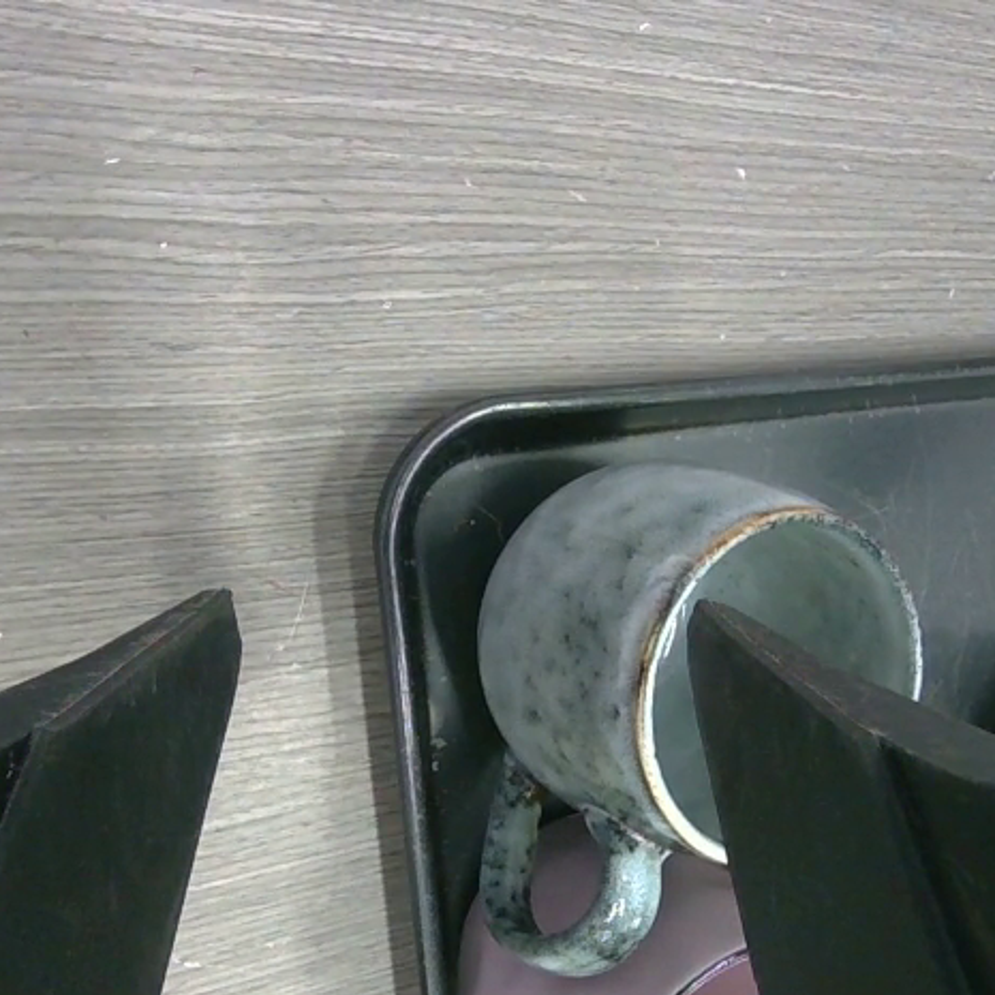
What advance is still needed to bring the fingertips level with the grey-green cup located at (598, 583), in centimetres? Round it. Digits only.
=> 2
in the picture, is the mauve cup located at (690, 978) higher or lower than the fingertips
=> lower
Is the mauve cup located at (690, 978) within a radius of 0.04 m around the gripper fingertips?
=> no
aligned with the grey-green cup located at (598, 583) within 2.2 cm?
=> no
